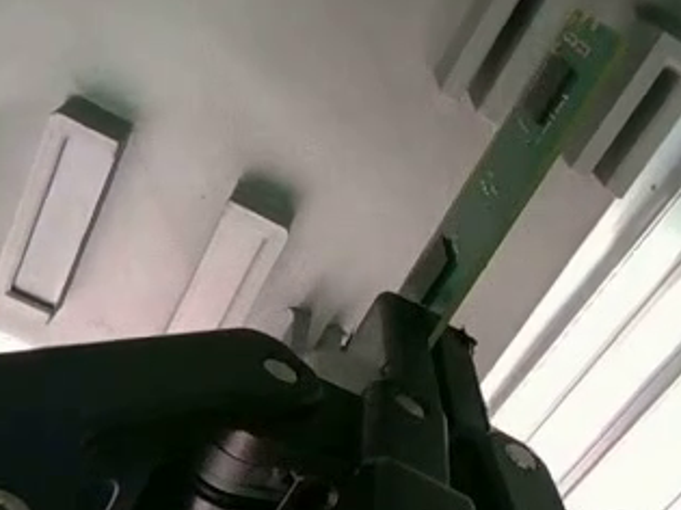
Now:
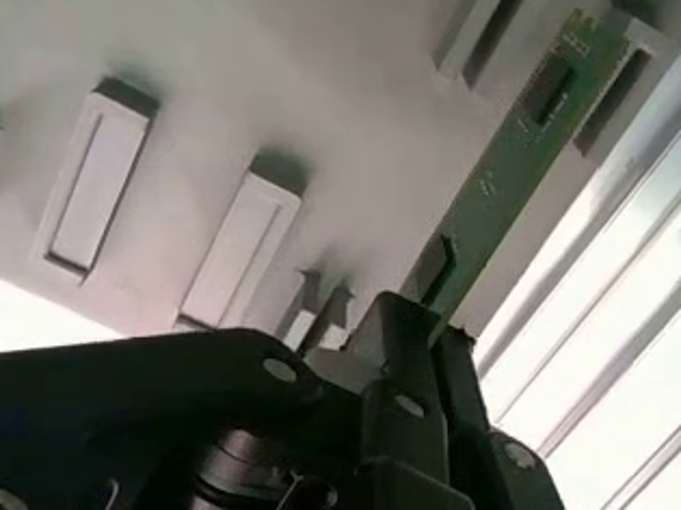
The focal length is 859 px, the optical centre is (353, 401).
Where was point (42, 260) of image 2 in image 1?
[4, 296]
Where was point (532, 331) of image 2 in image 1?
[544, 370]
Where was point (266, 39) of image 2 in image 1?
[250, 55]
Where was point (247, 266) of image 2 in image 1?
[230, 303]
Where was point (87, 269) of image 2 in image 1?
[55, 305]
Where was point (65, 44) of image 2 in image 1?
[27, 60]
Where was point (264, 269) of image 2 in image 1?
[249, 306]
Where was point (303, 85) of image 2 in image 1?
[291, 105]
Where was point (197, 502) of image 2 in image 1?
on the gripper
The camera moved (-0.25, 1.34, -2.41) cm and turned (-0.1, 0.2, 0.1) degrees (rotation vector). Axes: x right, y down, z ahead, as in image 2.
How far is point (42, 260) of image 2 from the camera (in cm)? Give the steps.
In image 1: (4, 296)
Lens distortion: small
With the camera's turn undone = (4, 296) rotated by (0.1, -0.2, -0.1) degrees = (0, 295)
Shift in x = 0 - 42 = -42 px
Pixels from centre = 0 - 353 = -353 px
Depth = (focal length * move right - pixels from centre * move ahead) / shift = (859 * (-0.25) - (-353) * (-2.41)) / (-42) = (-214.75 - 850.73) / (-42) = -1065.48 / (-42) = 25.4 cm
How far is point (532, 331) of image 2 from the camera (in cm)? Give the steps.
In image 1: (544, 370)
Lens distortion: small
With the camera's turn undone = (544, 370) rotated by (0.1, -0.2, -0.1) degrees = (541, 368)
Shift in y = 368 - 331 = 37 px
Pixels from centre = 368 - 401 = -33 px
Depth = (focal length * move down - pixels from centre * move ahead) / shift = (859 * 1.34 - (-33) * (-2.41)) / 37 = (1151.06 - 79.53) / 37 = 1071.53 / 37 = 29.0 cm
